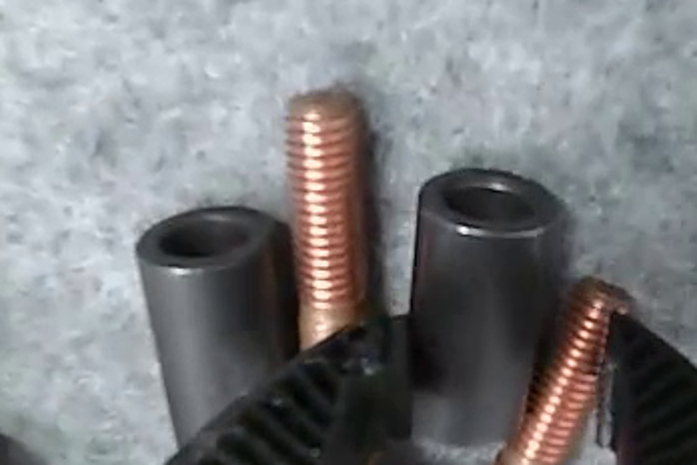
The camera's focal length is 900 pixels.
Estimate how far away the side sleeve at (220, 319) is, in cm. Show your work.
True size ≈ 1.9 cm
Edges: (152, 335), (296, 303)
Size in the image = √((296 − 152)² + (335 − 303)²) = 148 px
Depth = focal length × true size ÷ size in the image = 900 × 1.9 ÷ 148 = 11.6 cm
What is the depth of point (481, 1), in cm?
10.8
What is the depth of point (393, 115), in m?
0.115
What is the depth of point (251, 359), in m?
0.118
